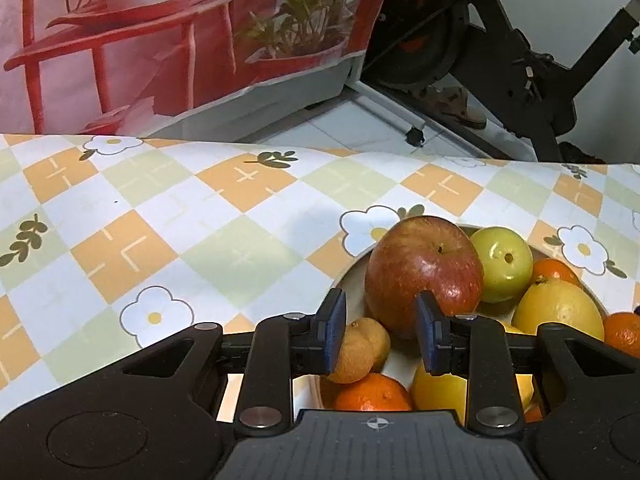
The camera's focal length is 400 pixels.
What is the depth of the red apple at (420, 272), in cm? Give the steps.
Real size ≈ 6.2 cm
Opposite edges: (365, 297), (474, 249)
Size in the image = √((474 − 365)² + (297 − 249)²) = 119 px
Depth = focal length × real size / size in the image = 400 × 6.2 / 119 = 20.8 cm
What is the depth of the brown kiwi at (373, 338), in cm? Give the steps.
Real size ≈ 2.5 cm
Opposite edges: (360, 317), (386, 358)
Size in the image = √((386 − 360)² + (358 − 317)²) = 49 px
Depth = focal length × real size / size in the image = 400 × 2.5 / 49 = 20.4 cm
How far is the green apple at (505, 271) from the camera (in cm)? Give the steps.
Real size ≈ 4.4 cm
Opposite edges: (497, 226), (510, 298)
Size in the image = √((510 − 497)² + (298 − 226)²) = 73 px
Depth = focal length × real size / size in the image = 400 × 4.4 / 73 = 24.1 cm
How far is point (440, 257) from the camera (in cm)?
19.5
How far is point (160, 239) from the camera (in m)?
0.230
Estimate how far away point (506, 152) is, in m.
1.331
